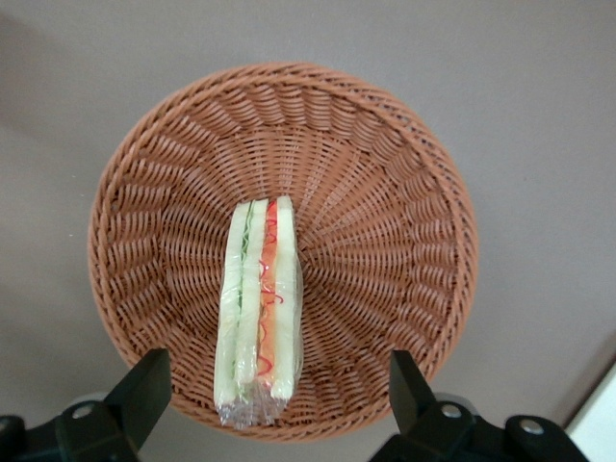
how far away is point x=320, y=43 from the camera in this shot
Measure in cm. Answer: 30.4 cm.
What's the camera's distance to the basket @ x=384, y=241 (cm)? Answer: 31.5 cm.
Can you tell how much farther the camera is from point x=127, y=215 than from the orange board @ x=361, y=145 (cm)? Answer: I don't see the orange board anywhere in the frame.
